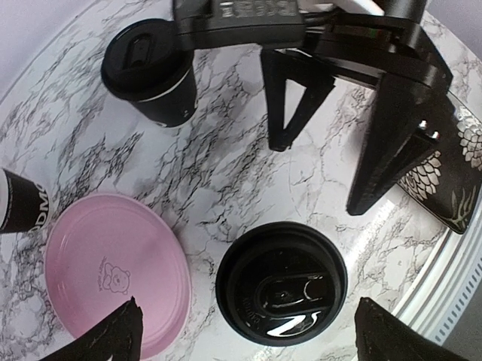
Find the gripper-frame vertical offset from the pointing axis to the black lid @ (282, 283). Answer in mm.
down by 25mm
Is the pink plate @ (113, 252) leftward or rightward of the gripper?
left
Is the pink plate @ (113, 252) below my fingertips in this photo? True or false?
false
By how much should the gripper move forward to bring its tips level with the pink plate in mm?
approximately 145mm
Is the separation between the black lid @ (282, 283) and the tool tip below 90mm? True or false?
true
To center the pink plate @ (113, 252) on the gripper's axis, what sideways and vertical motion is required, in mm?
left by 157mm; down by 94mm
